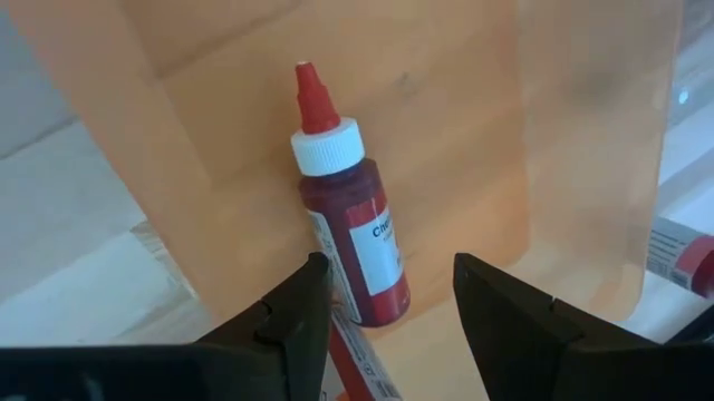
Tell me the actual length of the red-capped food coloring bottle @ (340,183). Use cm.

12.0 cm.

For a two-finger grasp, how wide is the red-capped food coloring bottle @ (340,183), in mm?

32 mm.

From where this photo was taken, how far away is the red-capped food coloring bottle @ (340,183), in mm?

140 mm.

